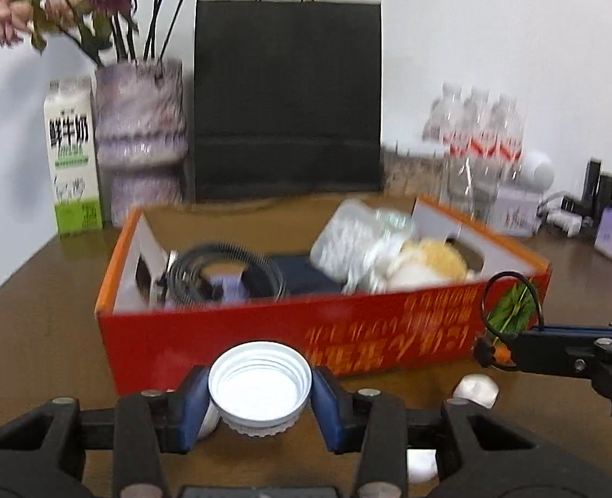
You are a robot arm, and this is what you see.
> Can you tell how far the point at (291, 43) is from the camera?
A: 9.6 inches B: 19.6 inches C: 40.0 inches
B
> Give the depth of the point at (153, 369) relative to the camera.
A: 8.5 inches B: 4.5 inches
A
> distance from camera to the point at (568, 111)?
A: 52.4 inches B: 100.0 inches C: 27.4 inches
C
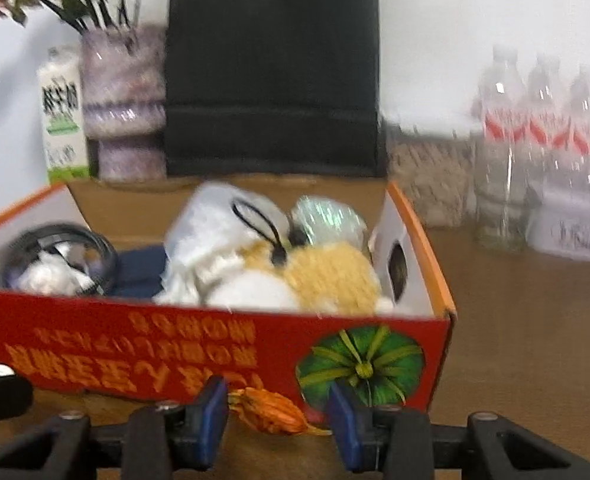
> Can you tell how far the point at (262, 71) is from the camera?
A: 11.8 inches B: 18.7 inches
B
> Give the depth of the point at (417, 394) relative to the camera.
A: 12.0 inches B: 7.7 inches
B
> distance from camera to the point at (549, 407)?
A: 28.8 inches B: 8.6 inches C: 15.7 inches
B
